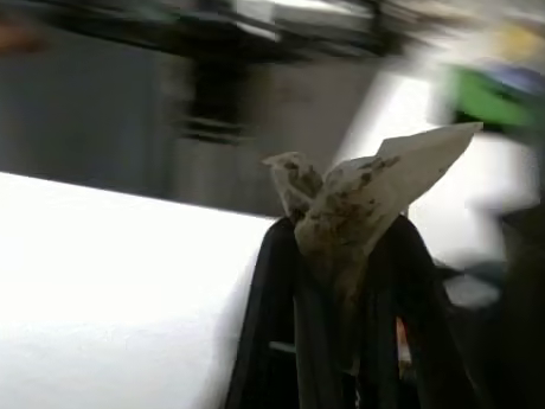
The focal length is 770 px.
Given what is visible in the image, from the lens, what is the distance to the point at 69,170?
2022 mm

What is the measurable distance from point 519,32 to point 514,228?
4.127ft

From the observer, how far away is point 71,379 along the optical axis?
58.5cm

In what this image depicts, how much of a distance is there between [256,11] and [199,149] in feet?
1.426

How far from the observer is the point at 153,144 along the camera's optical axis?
192.7 centimetres

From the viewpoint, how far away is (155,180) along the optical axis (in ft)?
6.450

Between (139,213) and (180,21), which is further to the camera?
(180,21)

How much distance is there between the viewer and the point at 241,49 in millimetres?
1541

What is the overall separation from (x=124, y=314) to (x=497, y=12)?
1.346 metres

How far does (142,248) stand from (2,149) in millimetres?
1384

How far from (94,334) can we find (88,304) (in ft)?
0.153

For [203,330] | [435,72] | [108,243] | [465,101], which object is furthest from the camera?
[435,72]

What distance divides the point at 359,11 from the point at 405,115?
0.561m

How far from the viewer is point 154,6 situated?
1.882 m

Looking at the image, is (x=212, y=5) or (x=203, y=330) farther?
(x=212, y=5)

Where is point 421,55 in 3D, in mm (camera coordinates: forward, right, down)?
(1474, 280, -280)

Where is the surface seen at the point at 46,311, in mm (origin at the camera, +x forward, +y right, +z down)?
(666, -198, 94)

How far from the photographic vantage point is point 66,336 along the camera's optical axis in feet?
2.083

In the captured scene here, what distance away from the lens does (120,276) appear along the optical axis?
718mm

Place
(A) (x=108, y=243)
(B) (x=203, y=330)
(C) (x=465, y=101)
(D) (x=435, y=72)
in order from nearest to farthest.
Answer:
(B) (x=203, y=330)
(A) (x=108, y=243)
(C) (x=465, y=101)
(D) (x=435, y=72)

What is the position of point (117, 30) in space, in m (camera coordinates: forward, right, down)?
(1.631, -0.324, -0.361)

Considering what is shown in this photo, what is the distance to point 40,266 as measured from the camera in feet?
2.395
